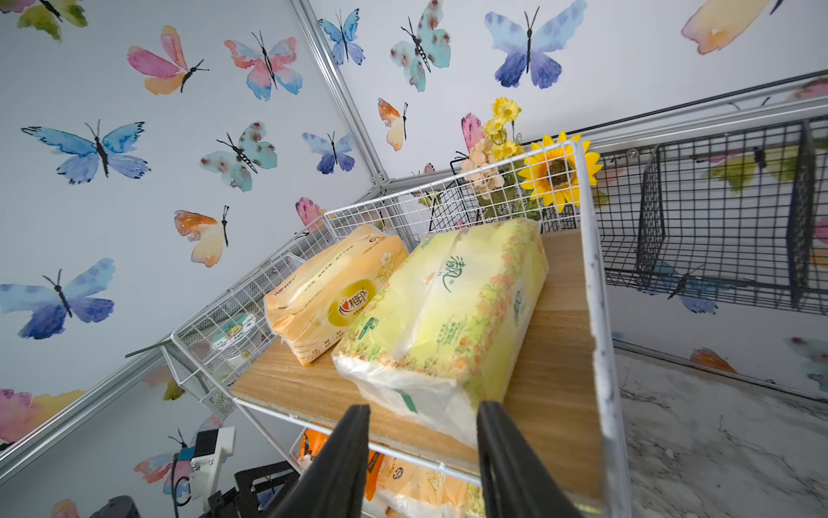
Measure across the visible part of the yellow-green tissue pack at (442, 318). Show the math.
Actual span ≈ 12.0 cm
Opposite edges: (401, 415), (483, 224)
Span in the image = √((483 − 401)² + (415 − 224)²) = 208 px
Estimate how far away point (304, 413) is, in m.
0.202
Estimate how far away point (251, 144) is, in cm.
61.9
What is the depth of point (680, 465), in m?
0.415
